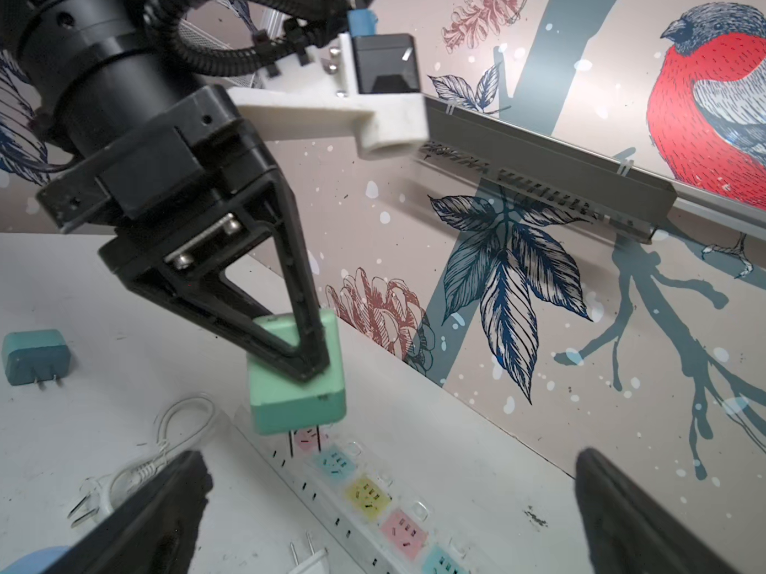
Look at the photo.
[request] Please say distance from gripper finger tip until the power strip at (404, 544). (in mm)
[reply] 278
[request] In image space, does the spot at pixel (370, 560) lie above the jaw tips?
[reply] no
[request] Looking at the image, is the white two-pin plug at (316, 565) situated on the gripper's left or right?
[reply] left
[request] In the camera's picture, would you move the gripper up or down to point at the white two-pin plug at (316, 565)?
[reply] down
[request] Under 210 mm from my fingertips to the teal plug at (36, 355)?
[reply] no
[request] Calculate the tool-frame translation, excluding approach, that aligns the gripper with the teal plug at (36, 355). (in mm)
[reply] left 319; down 141
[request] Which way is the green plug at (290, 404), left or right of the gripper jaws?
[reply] left
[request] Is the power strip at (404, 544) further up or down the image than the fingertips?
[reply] down
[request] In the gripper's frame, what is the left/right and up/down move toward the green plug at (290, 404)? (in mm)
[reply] left 41; down 38
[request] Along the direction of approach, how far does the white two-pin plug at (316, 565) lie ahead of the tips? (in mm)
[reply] 85
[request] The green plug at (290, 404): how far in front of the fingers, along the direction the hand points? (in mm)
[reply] 54
